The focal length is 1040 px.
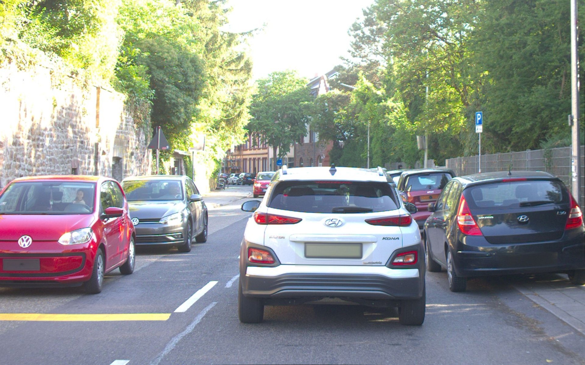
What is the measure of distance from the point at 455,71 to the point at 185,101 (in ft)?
44.4

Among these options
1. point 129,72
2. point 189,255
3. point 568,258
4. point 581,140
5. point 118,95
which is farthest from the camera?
point 129,72

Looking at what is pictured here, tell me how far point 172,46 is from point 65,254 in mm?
26745

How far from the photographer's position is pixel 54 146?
23.8 m

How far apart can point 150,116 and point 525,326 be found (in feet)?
86.3

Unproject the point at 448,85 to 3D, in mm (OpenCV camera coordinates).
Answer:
(7086, -4180, 46836)

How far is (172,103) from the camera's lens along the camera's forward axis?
128 ft

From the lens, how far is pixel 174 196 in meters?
19.9

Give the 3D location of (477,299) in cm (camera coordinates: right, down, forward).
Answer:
(224, 143, 1249)

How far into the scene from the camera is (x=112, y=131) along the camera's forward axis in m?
29.5

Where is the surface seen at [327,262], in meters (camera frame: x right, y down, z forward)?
(0.33, 0.75, 9.31)

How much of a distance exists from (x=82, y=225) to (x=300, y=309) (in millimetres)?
4003

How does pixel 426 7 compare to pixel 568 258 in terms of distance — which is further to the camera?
pixel 426 7

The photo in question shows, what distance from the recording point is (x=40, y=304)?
38.7 ft

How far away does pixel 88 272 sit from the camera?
40.8 ft

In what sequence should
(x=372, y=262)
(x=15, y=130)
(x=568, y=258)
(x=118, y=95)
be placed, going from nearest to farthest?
(x=372, y=262) → (x=568, y=258) → (x=15, y=130) → (x=118, y=95)

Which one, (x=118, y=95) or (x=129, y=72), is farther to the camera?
(x=129, y=72)

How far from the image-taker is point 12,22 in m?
22.3

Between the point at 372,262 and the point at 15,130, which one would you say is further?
the point at 15,130

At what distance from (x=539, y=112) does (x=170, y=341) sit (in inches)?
917

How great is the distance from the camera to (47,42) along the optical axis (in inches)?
973

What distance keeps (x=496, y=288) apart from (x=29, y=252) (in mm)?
5947

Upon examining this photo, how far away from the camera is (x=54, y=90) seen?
23465 mm
